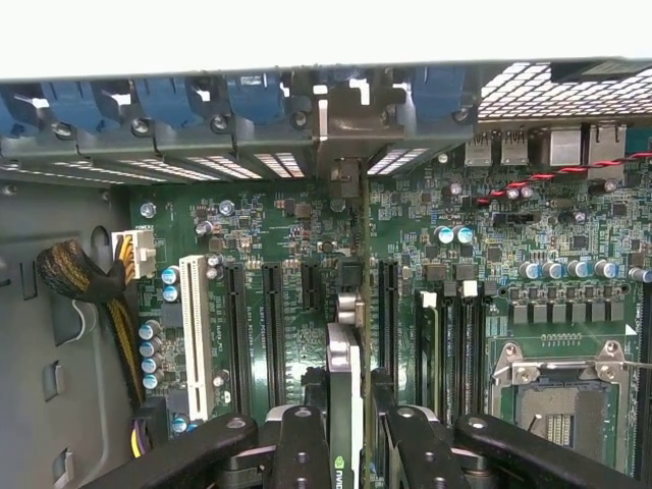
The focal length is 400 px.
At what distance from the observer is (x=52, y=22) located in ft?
0.197

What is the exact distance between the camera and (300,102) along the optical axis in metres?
0.102

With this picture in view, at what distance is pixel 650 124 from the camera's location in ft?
0.616

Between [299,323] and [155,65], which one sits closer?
[155,65]

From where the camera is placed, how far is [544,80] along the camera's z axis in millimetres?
124

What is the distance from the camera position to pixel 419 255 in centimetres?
21.5

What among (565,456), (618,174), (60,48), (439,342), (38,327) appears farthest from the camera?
(439,342)

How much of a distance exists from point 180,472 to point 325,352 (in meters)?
0.138

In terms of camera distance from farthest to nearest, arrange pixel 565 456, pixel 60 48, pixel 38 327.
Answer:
pixel 38 327 → pixel 565 456 → pixel 60 48

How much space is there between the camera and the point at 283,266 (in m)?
0.216

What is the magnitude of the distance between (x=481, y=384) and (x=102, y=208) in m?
0.220

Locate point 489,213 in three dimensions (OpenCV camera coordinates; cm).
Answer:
(8.8, -1.9, 21.3)

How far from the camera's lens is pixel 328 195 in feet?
0.696

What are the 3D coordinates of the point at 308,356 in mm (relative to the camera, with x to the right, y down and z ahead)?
(-9, 58, 220)

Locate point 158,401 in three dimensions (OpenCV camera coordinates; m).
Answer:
(-0.090, 0.083, 0.216)

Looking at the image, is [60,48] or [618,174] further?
[618,174]

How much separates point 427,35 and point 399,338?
0.591ft

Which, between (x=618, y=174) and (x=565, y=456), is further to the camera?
(x=618, y=174)

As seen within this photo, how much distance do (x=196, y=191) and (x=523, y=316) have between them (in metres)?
0.187

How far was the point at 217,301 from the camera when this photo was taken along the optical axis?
0.216 metres

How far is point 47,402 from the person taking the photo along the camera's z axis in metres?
0.158

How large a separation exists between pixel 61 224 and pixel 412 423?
0.523 ft

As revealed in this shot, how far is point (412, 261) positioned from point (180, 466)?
15.6 cm
